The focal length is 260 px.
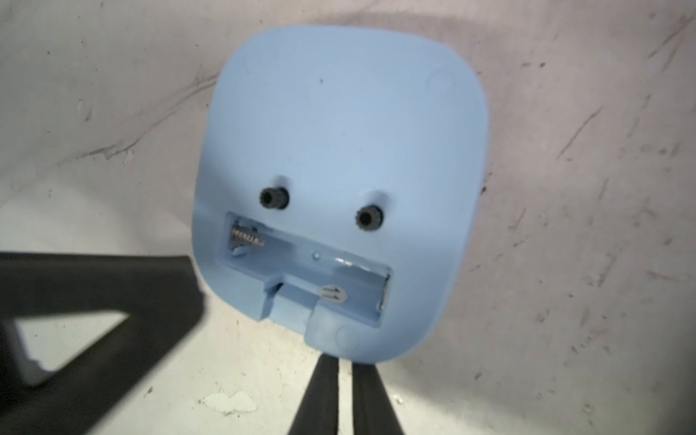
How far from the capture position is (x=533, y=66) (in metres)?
0.095

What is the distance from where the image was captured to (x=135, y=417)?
0.521 feet

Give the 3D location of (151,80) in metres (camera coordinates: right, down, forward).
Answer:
(-0.112, -0.073, 0.147)

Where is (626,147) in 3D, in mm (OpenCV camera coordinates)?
(91, -21, 88)

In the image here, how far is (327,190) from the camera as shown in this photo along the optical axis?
0.076m

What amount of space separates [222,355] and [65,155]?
0.167 meters

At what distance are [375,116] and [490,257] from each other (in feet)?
0.220

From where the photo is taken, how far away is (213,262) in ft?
0.294

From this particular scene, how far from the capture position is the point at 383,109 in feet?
0.235

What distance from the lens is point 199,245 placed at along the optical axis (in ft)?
0.299

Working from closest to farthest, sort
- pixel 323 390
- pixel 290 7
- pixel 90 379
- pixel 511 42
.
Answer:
1. pixel 90 379
2. pixel 323 390
3. pixel 511 42
4. pixel 290 7

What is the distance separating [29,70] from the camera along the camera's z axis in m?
0.181

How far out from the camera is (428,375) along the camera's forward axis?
0.109 meters

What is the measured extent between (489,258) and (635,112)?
0.063m

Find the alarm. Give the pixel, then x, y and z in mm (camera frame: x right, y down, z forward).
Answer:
(338, 149), at (-3, -18, 75)

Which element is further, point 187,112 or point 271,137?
point 187,112

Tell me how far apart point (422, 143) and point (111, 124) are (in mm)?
191

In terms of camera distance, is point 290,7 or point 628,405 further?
point 290,7
